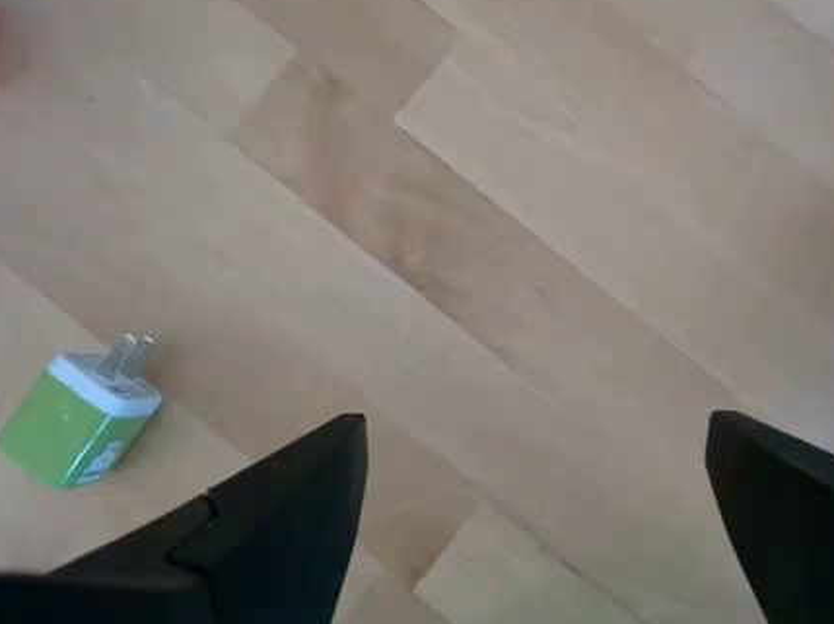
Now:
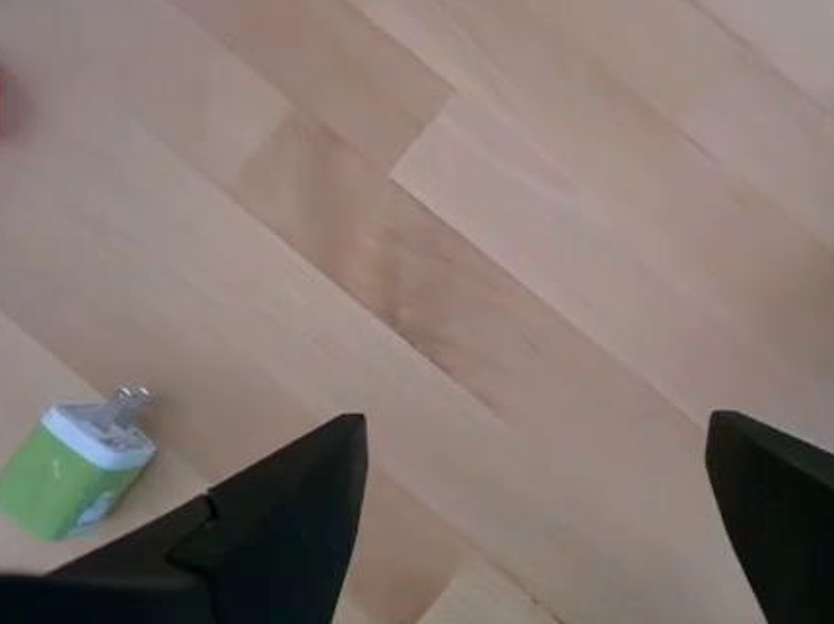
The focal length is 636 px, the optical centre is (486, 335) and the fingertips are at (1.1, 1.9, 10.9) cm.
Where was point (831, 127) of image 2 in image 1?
out of view
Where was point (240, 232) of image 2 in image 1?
[244, 180]
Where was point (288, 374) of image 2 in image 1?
[296, 323]
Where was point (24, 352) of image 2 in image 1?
[27, 302]
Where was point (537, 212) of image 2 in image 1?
[545, 158]
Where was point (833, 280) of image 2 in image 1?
out of view
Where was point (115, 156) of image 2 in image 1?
[115, 101]
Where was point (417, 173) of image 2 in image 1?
[422, 119]
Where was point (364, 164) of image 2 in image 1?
[369, 109]
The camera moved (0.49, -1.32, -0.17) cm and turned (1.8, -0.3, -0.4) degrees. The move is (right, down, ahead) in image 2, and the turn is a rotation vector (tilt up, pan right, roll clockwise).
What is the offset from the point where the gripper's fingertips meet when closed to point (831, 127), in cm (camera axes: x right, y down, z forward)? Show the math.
Same point in image 1: out of view, so can't triangulate
Depth by eye ≈ 26.9 cm
Right of the camera = (x − centre x) × depth ÷ focal length = (831 − 486) × 26.9 ÷ 636 = 14.6 cm
Down from the camera = (y − centre y) × depth ÷ focal length = (127 − 335) × 26.9 ÷ 636 = -8.8 cm
From the fingertips = (right, down, depth) − fingertips = (14.6, -8.8, 26.9) − (1.1, 1.9, 10.9) = (13.5, -10.7, 16.0) cm
Would the fingertips close on that exact spot? no
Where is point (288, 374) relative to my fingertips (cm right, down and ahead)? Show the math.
Same point in image 1: (296, 323)
Lens distortion: small
Corrected for the turn = (296, 323) rotated by (-1.8, 0.3, 0.4) degrees = (300, 342)
Shift in y = 342 − 374 = -32 px
Pixels from centre = 342 − 335 = 7 px
Depth = (focal length × move down − pixels from centre × move ahead) ÷ shift = (636 × (-1.32) − 7 × (-0.17)) ÷ (-32) = (-839.52 − (-1.19)) ÷ (-32) = -838.33 ÷ (-32) = 26.2 cm
Right of the camera = (x − centre x) × depth ÷ focal length = (288 − 486) × 26.2 ÷ 636 = -8.2 cm
Down from the camera = (y − centre y) × depth ÷ focal length = (374 − 335) × 26.2 ÷ 636 = 1.6 cm
From the fingertips = (right, down, depth) − fingertips = (-8.2, 1.6, 26.2) − (1.1, 1.9, 10.9) = (-9.3, -0.3, 15.3) cm
Would the fingertips close on that exact spot? no
